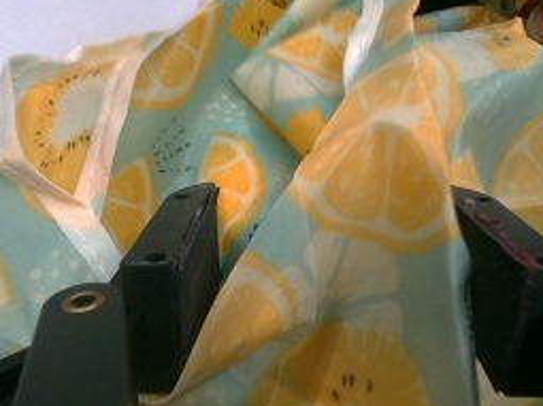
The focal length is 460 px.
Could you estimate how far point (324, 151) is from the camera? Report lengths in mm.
The depth is 87 mm.
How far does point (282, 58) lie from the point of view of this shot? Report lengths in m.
Somewhere near 0.121 m.
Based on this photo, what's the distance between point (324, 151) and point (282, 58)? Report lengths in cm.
Roughly 4.5 cm in a straight line.
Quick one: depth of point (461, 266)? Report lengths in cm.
Roughly 7.7 cm from the viewpoint.
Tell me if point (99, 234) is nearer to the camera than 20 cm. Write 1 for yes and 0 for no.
1
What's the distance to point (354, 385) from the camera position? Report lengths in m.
The camera is 0.080 m from point (354, 385).
